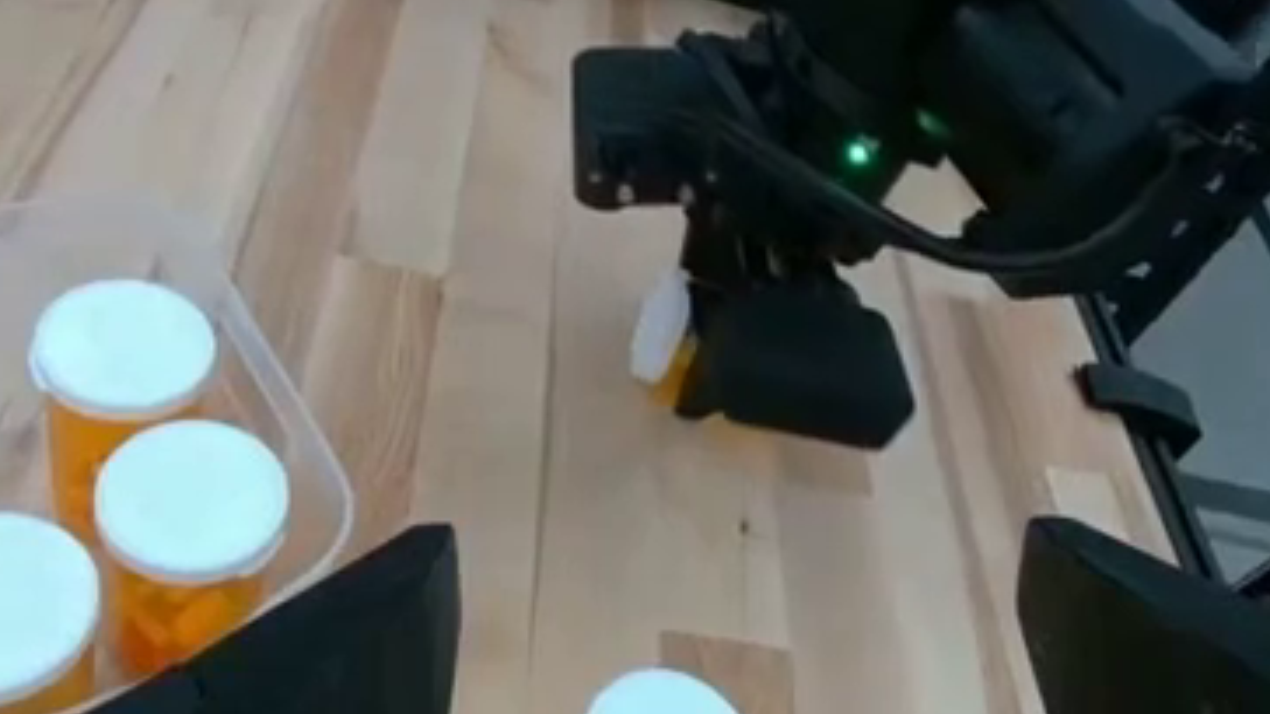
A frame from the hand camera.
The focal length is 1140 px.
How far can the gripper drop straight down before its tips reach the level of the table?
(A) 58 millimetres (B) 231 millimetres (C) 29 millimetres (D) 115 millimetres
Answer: B
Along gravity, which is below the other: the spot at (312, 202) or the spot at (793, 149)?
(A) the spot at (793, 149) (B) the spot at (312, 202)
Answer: B
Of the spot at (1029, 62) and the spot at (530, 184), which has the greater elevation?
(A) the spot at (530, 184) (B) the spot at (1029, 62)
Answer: B
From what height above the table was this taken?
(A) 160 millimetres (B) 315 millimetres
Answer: B
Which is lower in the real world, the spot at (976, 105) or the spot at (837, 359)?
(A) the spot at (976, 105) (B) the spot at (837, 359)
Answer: B
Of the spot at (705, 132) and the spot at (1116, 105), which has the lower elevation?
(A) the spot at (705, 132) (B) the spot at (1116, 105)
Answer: A
